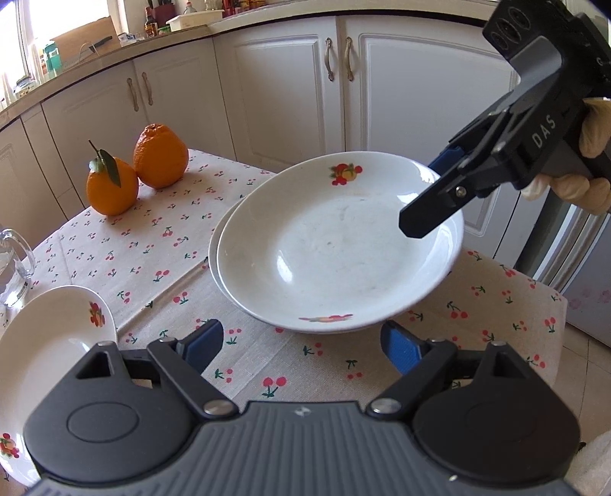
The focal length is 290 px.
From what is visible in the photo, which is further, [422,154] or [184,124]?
[184,124]

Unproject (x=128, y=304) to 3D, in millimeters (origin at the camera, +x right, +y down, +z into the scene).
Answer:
(-155, 43, 218)

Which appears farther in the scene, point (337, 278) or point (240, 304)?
point (337, 278)

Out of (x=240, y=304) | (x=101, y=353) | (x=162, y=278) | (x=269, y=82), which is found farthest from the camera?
(x=269, y=82)

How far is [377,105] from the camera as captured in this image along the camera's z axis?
28.86 inches

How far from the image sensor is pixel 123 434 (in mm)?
42

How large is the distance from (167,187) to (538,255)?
959mm

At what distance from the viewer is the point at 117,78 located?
2.343 ft

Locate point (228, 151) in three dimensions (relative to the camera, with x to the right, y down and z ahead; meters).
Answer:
(-0.361, -0.518, 1.302)

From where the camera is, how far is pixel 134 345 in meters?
0.188

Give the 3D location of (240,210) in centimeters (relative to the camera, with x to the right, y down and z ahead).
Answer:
(-4.6, -3.5, 20.8)

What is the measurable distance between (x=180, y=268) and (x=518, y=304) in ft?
0.978

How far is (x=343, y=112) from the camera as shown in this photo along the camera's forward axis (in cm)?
81.8

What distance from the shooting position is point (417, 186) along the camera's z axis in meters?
0.205

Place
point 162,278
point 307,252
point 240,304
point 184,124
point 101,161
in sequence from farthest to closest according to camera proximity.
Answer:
point 184,124
point 101,161
point 162,278
point 307,252
point 240,304

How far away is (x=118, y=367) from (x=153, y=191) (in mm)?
358

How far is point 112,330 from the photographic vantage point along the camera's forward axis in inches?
6.42

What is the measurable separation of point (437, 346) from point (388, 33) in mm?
795

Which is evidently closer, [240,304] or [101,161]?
[240,304]

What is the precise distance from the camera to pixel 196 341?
10.8 centimetres

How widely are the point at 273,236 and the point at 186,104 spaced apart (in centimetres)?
111.1

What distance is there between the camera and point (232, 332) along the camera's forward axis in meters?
0.194

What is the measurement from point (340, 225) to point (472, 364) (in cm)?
14.6
